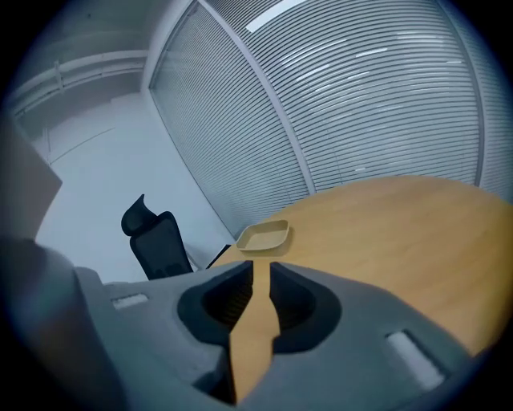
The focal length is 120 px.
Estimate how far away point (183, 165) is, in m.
1.25
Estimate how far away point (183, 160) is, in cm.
123.3
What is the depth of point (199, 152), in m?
1.04
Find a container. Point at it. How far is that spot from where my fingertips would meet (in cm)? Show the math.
Where the fingertips would meet: pixel (249, 261), depth ≈ 10.7 cm
Container: pixel (263, 236), depth ≈ 45.7 cm
Forward = object depth - fingertip depth = 45.7 - 10.7 = 35.0 cm
Right of the fingertips ≈ 3.0 cm
Down from the fingertips ≈ 7.1 cm
Total distance = sqrt(forward^2 + right^2 + down^2) = sqrt(35.0^2 + 3.0^2 + 7.1^2) = 35.8 cm
